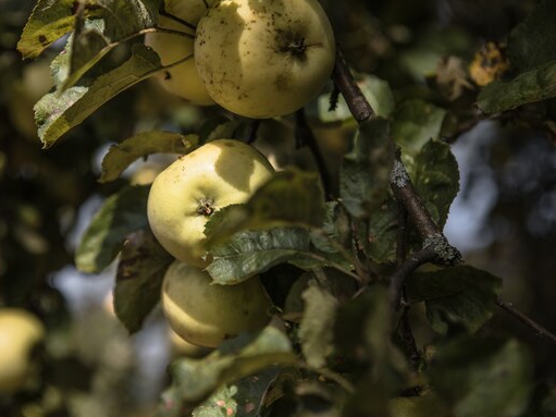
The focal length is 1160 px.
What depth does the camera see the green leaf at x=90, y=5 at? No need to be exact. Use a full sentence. The green leaf at x=90, y=5 is at a depth of 57 cm.
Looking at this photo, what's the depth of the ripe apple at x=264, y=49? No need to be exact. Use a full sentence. Seen from the camera, the ripe apple at x=264, y=49 lies at a depth of 59 cm.
